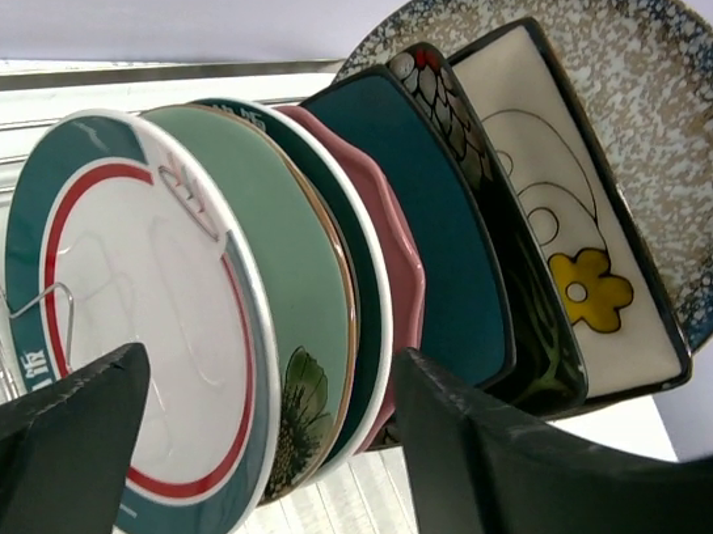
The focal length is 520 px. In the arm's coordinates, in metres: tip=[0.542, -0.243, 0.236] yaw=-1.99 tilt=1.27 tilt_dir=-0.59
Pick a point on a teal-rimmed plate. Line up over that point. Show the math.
Teal-rimmed plate: at (126, 295)
Where the gripper would land: (115, 424)
Gap right in the picture: about -0.026 m (measured parallel to the ground, though from here the point appears right of the landing spot)
Gap up in the picture: about 0.042 m
Picture right, in the arm's axes = (cos(yaw), sin(yaw)) = (cos(-1.99), sin(-1.99)) = (-0.407, -0.913)
Picture up, in the arm's axes = (-sin(yaw), cos(yaw)) = (0.913, -0.407)
Move = gap right * picture right + gap up * picture up = -0.026 * (-0.407, -0.913) + 0.042 * (0.913, -0.407) = (0.049, 0.007) m
Goal = tip + move = (0.542, -0.243) + (0.049, 0.007) = (0.591, -0.236) m
Distance to move = sqrt(0.049^2 + 0.007^2) = 0.049 m
Lined up already (within 0.02 m)? 0.049 >= 0.02, so no
